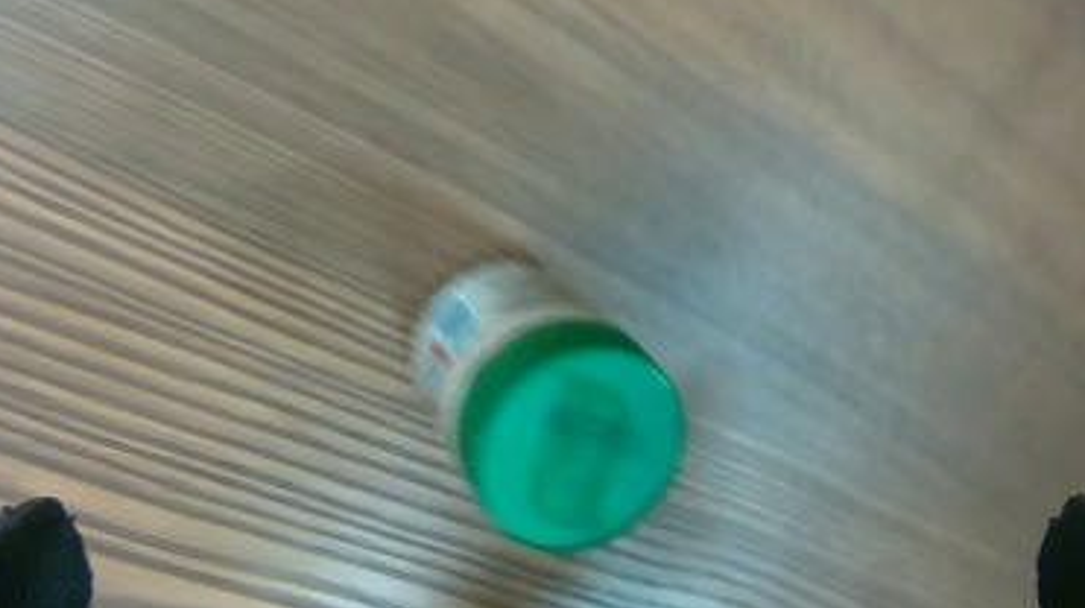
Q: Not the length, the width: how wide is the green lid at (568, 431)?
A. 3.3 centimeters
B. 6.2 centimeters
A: B
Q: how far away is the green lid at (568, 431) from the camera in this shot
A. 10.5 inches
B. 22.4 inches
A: A
